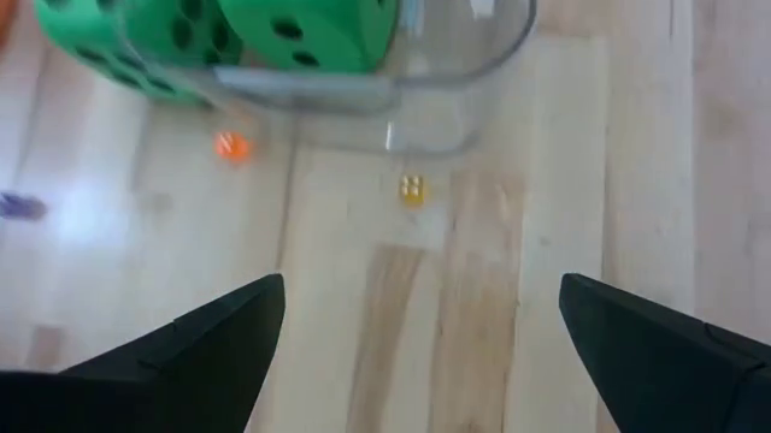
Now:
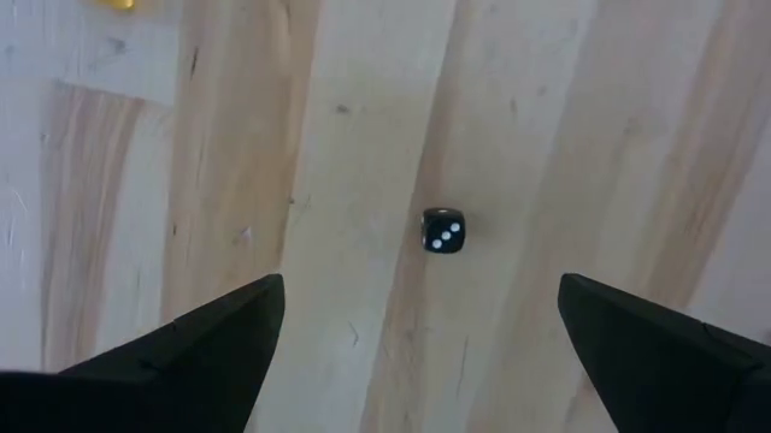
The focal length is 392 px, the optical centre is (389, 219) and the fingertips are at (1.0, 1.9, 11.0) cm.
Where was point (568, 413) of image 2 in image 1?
out of view
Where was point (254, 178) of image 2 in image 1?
[492, 290]
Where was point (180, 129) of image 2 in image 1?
[445, 264]
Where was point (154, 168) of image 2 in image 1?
[429, 291]
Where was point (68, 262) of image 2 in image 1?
[372, 353]
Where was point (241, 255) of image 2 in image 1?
[484, 346]
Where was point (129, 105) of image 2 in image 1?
[416, 253]
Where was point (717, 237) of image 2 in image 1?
out of view
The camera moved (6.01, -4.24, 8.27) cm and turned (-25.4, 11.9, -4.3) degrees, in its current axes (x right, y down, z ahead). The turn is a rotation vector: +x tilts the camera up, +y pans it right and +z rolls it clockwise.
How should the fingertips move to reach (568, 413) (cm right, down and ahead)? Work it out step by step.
Same point in image 1: out of view, so can't triangulate
Depth by eye ~ 17.3 cm
Right of the camera ~ 8.0 cm
Down from the camera ~ 8.7 cm
Offset = (right, down, depth) - fingertips = (8.0, 8.7, 17.3) - (1.0, 1.9, 11.0) = (7.0, 6.8, 6.3) cm
Between the fingers? no
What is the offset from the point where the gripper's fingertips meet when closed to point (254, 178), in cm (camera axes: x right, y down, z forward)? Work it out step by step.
Same point in image 1: (492, 290)
Lens distortion: small
Without the rotation = (492, 290) rotated by (25.4, -11.9, 4.3) degrees = (409, 118)
Parallax in x = 409 - 254 = 155 px
Pixels from centre = 409 - 389 = 20 px
Depth = (focal length * move right - pixels from centre * move ahead) / parallax = (392 * 6.01 - 20 * 8.27) / 155 = (2355.92 - 165.4) / 155 = 2190.52 / 155 = 14.1 cm
Right of the camera = (x - centre x) * depth / focal length = (254 - 389) * 14.1 / 392 = -4.9 cm
Down from the camera = (y - centre y) * depth / focal length = (178 - 219) * 14.1 / 392 = -1.5 cm
Offset = (right, down, depth) - fingertips = (-4.9, -1.5, 14.1) - (1.0, 1.9, 11.0) = (-5.9, -3.4, 3.1) cm
Between the fingers? no
